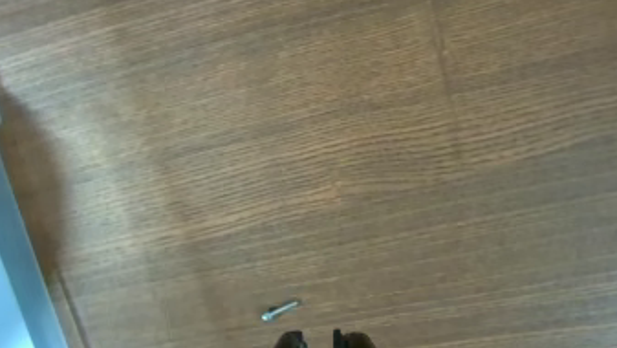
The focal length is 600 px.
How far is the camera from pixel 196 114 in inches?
14.20

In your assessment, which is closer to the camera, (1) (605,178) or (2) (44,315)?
(1) (605,178)

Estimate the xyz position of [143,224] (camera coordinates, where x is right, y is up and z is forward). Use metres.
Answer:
(-0.100, -0.030, 0.371)

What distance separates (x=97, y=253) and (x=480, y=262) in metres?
0.232

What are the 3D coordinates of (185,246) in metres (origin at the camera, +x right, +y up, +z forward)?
(-0.074, -0.043, 0.368)

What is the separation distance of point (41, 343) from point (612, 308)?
0.335 meters

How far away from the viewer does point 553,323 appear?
1.113ft

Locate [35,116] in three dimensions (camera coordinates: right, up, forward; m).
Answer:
(-0.170, 0.036, 0.376)

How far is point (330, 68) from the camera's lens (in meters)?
0.347

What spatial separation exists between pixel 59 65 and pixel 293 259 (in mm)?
188

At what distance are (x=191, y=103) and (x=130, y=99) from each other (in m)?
0.038

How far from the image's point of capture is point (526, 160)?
33.4cm

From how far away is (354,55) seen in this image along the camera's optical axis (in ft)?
1.129

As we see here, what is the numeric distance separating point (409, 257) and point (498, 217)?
5.7 centimetres

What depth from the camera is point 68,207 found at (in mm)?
377

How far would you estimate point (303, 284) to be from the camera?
1.178 ft

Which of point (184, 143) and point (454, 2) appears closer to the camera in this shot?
point (454, 2)

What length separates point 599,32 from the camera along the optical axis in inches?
12.71

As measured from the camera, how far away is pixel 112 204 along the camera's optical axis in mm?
373

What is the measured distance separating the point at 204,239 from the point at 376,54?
0.151 m
